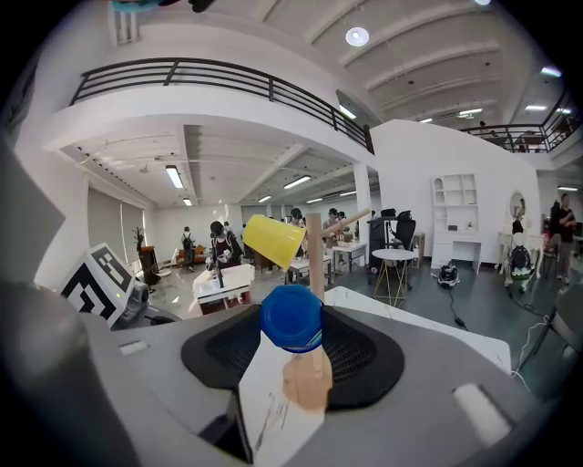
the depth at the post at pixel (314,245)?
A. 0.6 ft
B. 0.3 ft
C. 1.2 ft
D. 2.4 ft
A. 0.6 ft
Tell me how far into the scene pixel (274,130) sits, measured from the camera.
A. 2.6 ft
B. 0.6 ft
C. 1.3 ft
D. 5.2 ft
D. 5.2 ft
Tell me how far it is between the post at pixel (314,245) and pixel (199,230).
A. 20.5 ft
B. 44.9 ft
A. 20.5 ft
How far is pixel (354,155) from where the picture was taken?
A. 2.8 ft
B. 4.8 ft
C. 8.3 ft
C. 8.3 ft
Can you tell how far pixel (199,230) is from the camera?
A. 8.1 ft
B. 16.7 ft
B. 16.7 ft
